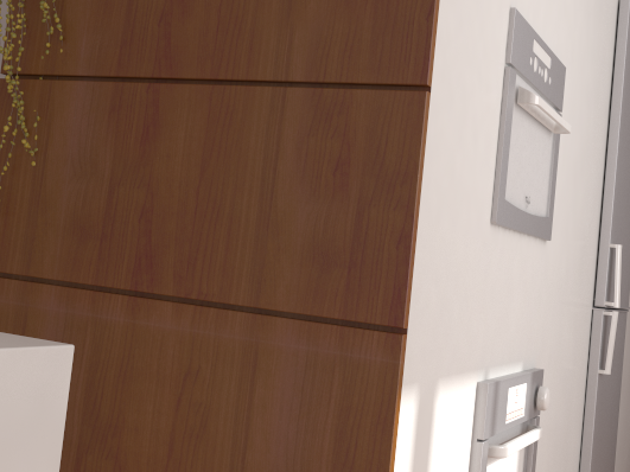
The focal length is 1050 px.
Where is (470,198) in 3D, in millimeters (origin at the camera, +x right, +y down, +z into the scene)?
(296, -73, 2045)

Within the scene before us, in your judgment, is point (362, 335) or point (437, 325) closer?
point (362, 335)

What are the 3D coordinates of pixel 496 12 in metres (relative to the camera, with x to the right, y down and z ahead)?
(0.36, -0.45, 2.11)

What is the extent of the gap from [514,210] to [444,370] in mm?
524

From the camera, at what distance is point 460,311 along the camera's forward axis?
2.05 meters

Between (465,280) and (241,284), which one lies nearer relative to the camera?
(241,284)

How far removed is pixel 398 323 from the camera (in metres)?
1.74

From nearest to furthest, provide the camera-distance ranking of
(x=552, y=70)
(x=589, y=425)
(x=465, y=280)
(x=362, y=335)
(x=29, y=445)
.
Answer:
(x=29, y=445), (x=362, y=335), (x=465, y=280), (x=552, y=70), (x=589, y=425)

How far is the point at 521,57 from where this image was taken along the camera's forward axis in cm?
230

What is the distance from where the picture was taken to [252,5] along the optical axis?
1.87m

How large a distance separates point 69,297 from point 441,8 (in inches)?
34.3

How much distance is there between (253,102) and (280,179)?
151mm

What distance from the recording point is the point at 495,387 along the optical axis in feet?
7.42

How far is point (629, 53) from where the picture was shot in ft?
11.9

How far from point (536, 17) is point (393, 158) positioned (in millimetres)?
888

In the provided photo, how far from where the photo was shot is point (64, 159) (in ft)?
6.60

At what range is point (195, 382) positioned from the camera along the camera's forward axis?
1870 millimetres

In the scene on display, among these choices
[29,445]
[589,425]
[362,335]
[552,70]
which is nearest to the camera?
[29,445]

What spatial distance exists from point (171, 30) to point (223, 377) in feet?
2.12

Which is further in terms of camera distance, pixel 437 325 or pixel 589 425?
pixel 589 425

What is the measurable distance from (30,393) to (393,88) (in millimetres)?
1040

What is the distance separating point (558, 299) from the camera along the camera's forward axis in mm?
2991

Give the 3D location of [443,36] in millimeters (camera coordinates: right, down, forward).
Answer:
(218, -341, 1796)
